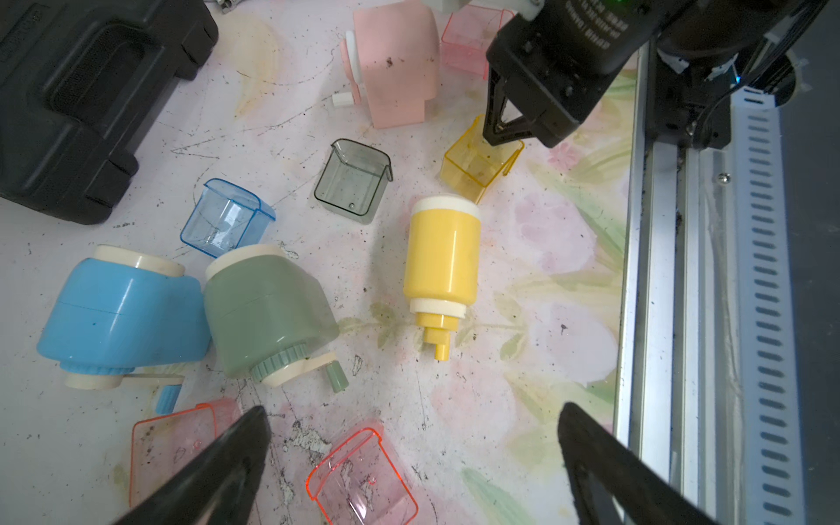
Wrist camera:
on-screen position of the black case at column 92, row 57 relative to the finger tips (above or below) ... above
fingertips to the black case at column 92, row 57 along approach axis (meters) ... 0.24
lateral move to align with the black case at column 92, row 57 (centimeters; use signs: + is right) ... -28
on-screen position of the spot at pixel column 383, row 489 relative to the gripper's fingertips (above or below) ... below
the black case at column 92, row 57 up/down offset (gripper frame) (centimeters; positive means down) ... -12
